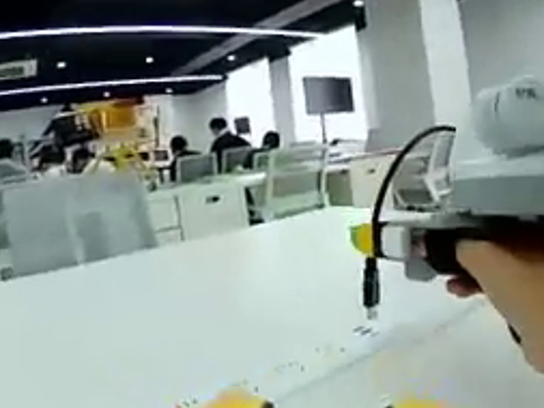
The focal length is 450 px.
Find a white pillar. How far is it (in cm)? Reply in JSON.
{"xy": [416, 37], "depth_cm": 402.6}
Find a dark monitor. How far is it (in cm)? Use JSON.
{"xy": [323, 95], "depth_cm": 417.3}
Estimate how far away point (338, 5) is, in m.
5.57
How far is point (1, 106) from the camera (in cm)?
500.0
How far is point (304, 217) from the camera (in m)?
1.03
